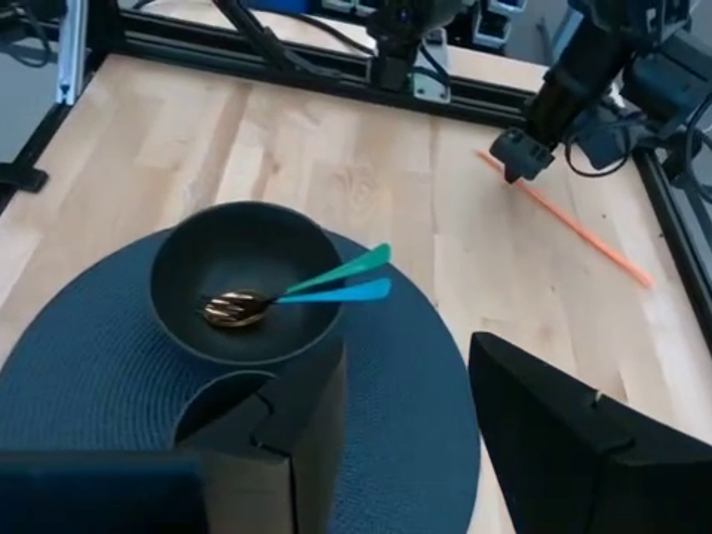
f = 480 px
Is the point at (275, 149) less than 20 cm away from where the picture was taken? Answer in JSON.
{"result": false}
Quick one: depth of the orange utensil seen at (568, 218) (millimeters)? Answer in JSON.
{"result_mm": 577}
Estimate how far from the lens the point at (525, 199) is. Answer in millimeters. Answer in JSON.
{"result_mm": 585}
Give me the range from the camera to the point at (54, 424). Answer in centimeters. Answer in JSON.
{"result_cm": 35.1}
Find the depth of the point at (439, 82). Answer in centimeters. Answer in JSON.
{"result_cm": 65.1}
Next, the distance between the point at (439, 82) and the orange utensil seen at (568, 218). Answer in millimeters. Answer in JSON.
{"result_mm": 251}
